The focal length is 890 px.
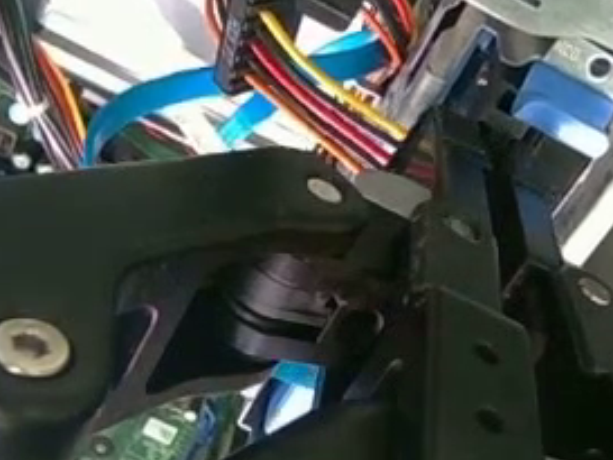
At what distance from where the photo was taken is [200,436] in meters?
0.384

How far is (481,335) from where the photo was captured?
0.095m

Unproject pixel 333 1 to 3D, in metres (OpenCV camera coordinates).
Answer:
(0.004, -0.033, 0.129)

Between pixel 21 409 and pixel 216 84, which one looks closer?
pixel 21 409

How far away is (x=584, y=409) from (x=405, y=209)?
1.50 inches

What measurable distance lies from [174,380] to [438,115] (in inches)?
2.85

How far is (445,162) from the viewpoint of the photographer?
14.0 cm

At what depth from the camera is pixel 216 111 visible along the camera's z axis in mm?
267

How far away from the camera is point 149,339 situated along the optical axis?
99 mm

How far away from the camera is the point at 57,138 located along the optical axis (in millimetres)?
265

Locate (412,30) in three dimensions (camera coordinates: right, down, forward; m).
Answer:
(0.025, -0.047, 0.206)

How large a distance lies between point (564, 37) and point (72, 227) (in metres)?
0.077

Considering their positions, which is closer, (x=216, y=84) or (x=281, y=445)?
(x=281, y=445)

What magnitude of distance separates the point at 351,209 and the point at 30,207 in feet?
0.134

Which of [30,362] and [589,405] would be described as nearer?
[30,362]

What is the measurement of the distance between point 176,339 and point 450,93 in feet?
0.250

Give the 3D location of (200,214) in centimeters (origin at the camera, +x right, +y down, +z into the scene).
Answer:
(-1.1, -0.2, 10.0)

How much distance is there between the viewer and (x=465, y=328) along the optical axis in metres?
0.095

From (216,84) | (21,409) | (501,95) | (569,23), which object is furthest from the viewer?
(216,84)

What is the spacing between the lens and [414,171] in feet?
0.488

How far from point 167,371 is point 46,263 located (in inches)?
1.07

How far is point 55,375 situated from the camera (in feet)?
0.243

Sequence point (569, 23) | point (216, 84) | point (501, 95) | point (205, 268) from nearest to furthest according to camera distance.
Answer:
point (205, 268) < point (569, 23) < point (501, 95) < point (216, 84)
